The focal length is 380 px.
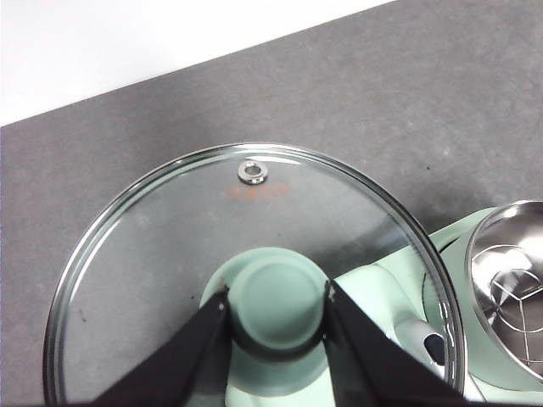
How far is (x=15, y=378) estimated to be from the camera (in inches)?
15.06

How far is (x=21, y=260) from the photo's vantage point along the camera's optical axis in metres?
0.43

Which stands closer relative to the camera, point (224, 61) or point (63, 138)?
point (63, 138)

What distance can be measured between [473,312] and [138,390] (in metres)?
0.30

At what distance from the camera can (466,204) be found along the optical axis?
496 millimetres

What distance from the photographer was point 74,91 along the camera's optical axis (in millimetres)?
505

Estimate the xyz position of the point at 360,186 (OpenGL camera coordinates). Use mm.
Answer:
(37, 8, -171)

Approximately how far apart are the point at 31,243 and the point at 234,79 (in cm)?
33.5

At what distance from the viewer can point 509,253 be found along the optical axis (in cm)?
37.9

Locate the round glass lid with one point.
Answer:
(170,255)

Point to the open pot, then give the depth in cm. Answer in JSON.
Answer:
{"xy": [509, 281], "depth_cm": 38.3}

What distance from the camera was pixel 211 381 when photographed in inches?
3.73

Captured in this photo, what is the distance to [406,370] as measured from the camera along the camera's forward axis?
0.07m

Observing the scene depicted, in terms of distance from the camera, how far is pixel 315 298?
107mm

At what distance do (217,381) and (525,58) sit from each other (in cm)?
70.5

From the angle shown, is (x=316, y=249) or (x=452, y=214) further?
(x=452, y=214)

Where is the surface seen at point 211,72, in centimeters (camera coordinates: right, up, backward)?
(-9.6, 19.1, -56.1)

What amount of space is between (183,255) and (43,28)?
11.08 inches

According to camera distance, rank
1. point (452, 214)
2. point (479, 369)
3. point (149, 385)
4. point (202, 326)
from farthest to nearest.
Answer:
point (452, 214) > point (479, 369) > point (202, 326) > point (149, 385)
